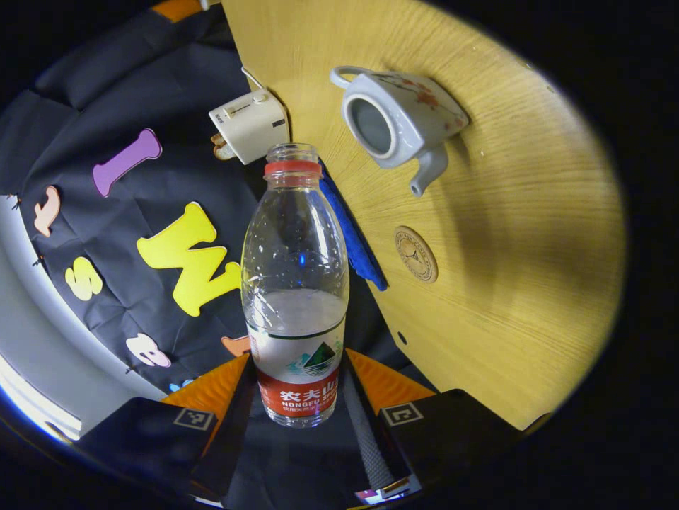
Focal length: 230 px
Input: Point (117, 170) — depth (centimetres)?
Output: The z-distance from the camera to point (117, 170) is 44.7cm.
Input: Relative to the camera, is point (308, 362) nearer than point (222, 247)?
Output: yes
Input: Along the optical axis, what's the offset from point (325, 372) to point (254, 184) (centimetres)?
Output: The offset in depth of point (254, 184) relative to point (325, 372) is 46.6cm.
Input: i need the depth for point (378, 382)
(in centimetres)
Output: From the viewpoint of this photo, point (378, 382) is 9.6cm away.
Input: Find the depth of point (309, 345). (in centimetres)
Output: From the lens, point (309, 345) is about 9.8cm away.
